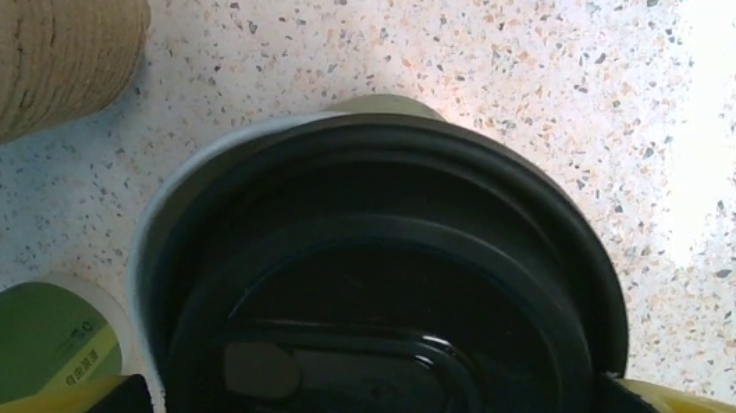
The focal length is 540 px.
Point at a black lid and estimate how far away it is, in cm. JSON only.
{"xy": [397, 305], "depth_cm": 8.2}
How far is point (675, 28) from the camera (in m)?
0.179
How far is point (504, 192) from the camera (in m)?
0.086
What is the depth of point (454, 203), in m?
0.081
